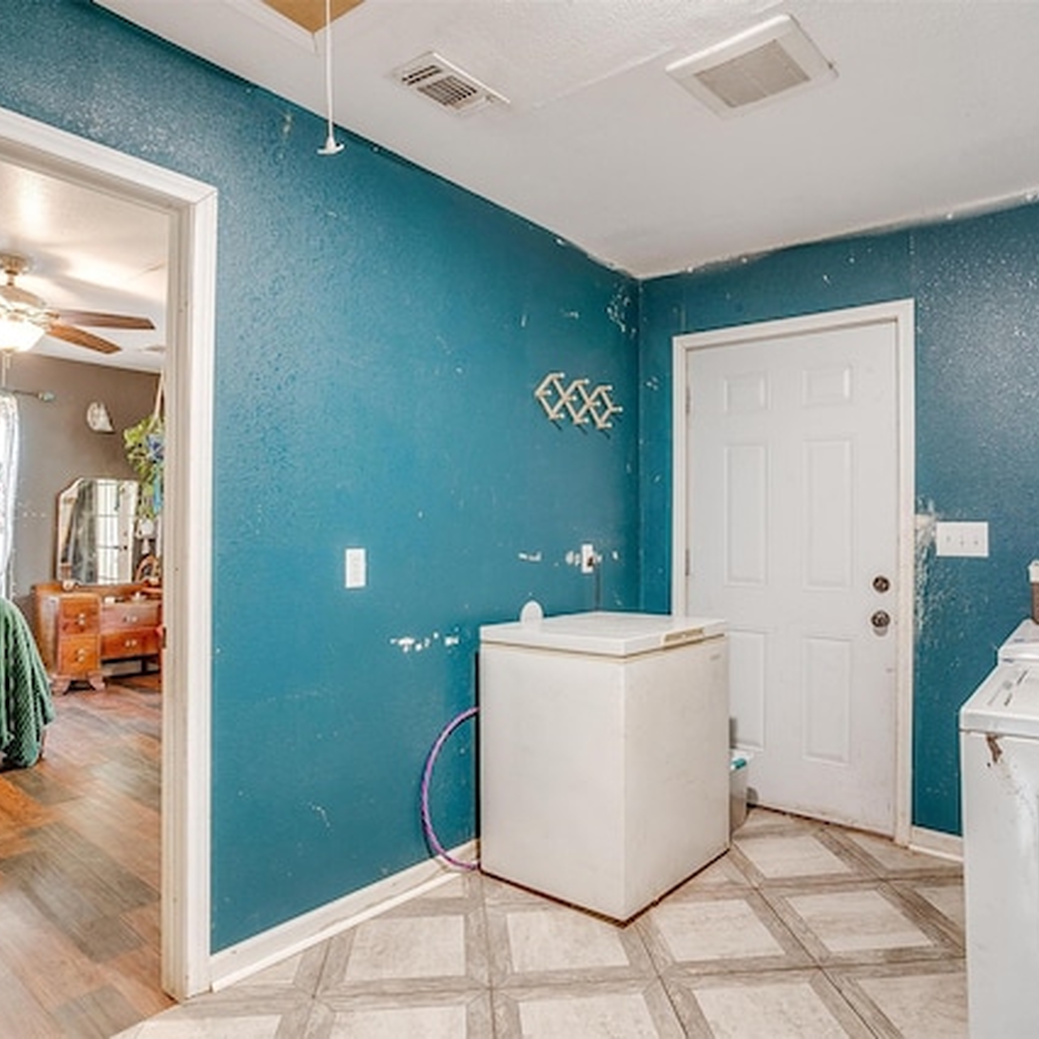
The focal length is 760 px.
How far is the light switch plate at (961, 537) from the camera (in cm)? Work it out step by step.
Edges: (934, 539), (989, 539)
Actual size ≈ 19.7 cm
Apparent size = 989 − 934 = 55 px
Depth = focal length × actual size / apparent size = 760 × 19.7 / 55 = 272.2 cm
